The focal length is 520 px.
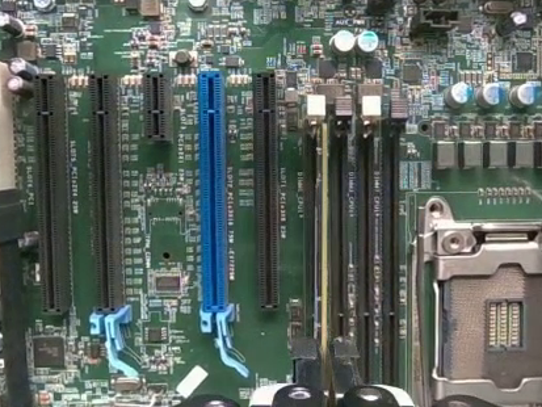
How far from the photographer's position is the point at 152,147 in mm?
204

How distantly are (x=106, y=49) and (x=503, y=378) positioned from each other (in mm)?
205

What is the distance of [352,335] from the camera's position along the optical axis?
0.206 meters

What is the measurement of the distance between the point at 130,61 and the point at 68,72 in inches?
0.96

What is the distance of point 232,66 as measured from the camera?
0.200 m

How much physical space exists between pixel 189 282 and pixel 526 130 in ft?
0.487

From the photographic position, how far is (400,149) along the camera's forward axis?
0.668ft

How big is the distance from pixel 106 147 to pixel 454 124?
0.135m

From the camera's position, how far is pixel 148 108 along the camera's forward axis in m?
0.193

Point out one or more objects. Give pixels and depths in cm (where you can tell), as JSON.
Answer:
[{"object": "long narrow ram stick", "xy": [324, 244]}, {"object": "green motherboard", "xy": [247, 36], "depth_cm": 20.1}, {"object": "empty square silver processor socket", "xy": [508, 317], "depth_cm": 20.8}]

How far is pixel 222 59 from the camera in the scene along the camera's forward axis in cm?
20.1

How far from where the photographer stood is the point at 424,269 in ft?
0.673

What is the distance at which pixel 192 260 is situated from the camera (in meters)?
0.207

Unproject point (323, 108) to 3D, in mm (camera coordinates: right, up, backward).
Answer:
(19, 34, -184)

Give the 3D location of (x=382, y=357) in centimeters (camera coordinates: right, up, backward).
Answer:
(4.5, -6.2, -20.8)
